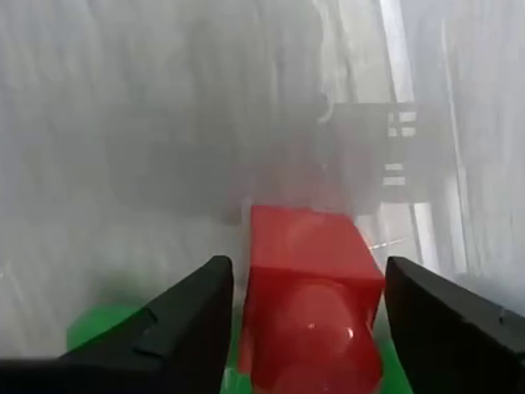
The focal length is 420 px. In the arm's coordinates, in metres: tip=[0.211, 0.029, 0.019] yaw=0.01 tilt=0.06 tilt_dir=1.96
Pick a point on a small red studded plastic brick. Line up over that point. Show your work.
Small red studded plastic brick: at (304, 316)
Spot straight below the gripper: (309, 283)
Offset right in the picture ≈ -0.002 m
Offset up in the picture ≈ 0.004 m
Picture right, in the arm's axes = (cos(yaw), sin(yaw)) = (cos(0.01), sin(0.01)) = (1.000, 0.010)
Picture up, in the arm's axes = (-sin(yaw), cos(yaw)) = (-0.010, 1.000)
Move = offset right × picture right + offset up × picture up = -0.002 × (1.000, 0.010) + 0.004 × (-0.010, 1.000) = (-0.002, 0.004) m
New position = tip + move = (0.211, 0.029) + (-0.002, 0.004) = (0.209, 0.033) m
Length of the move = √((-0.002)² + 0.004²) = 0.004 m
Lined up before moving (within 0.02 m)? 0.004 < 0.02, so yes
